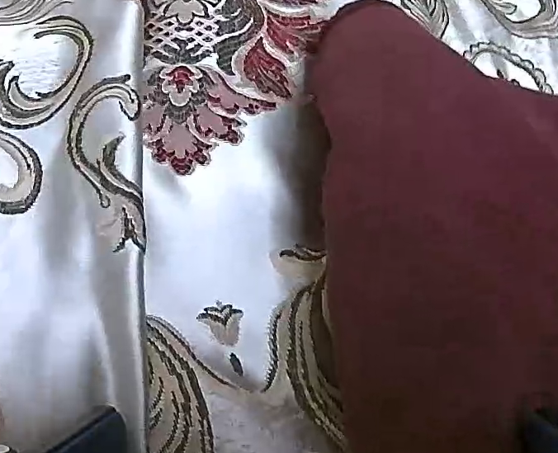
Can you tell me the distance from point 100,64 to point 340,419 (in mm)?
172

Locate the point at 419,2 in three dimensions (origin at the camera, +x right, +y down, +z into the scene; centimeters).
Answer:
(7.9, -13.1, 33.4)

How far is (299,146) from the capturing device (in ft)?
0.858

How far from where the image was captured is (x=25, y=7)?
26.4 centimetres

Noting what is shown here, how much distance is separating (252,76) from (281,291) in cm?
11.7

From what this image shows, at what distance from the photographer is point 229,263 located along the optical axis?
0.692 feet

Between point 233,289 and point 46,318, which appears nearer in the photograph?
point 46,318

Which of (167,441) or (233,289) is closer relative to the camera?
(167,441)

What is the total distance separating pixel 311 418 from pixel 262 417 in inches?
0.56

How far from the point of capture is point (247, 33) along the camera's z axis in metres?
0.287

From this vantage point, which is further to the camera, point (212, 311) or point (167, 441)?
point (212, 311)

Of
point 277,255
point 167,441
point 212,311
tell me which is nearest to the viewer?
point 167,441

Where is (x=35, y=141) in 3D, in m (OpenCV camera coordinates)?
(-0.093, -0.033, 0.220)

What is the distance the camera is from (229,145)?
0.254 meters

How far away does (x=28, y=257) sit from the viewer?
188 mm

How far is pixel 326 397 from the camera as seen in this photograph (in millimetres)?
179

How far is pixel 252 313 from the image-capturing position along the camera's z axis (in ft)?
0.645

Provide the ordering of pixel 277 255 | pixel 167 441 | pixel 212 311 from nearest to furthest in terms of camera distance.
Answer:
pixel 167 441
pixel 212 311
pixel 277 255

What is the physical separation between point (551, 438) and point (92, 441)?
10.3 cm

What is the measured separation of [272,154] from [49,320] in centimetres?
11.9

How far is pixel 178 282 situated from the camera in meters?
0.200

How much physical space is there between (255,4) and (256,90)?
5.3 cm

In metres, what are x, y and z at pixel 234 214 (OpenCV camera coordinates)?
(-0.016, -0.004, 0.229)
